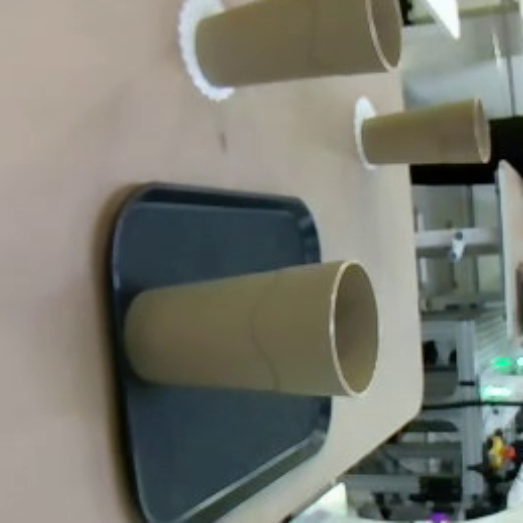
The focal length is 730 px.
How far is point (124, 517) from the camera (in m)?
0.49
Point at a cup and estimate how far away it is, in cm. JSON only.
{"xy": [293, 330], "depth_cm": 42.2}
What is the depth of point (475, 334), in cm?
261.1
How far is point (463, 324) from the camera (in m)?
2.62
